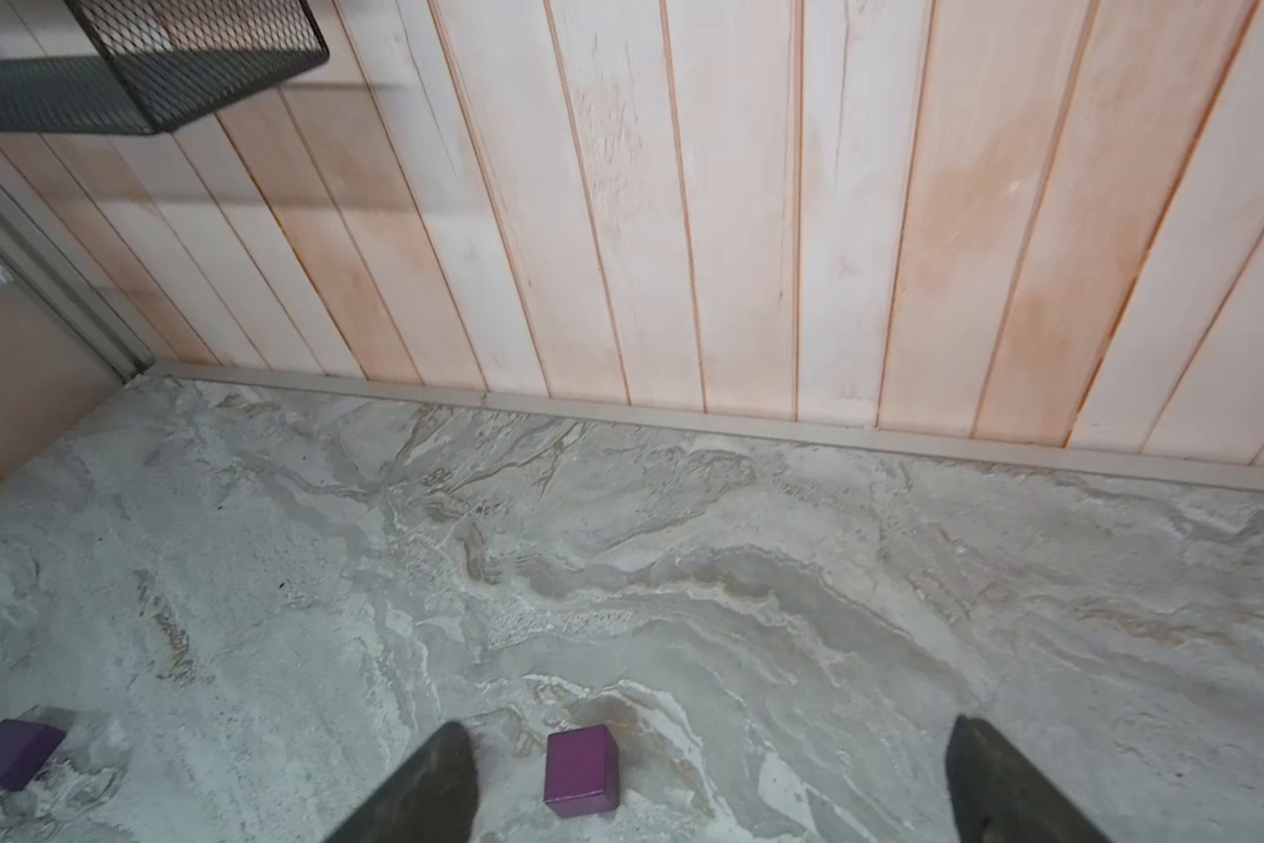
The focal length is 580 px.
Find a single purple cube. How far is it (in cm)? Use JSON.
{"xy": [582, 768], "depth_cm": 28.0}
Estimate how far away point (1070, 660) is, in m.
0.312
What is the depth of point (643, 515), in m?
0.411
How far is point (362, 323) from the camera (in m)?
0.549
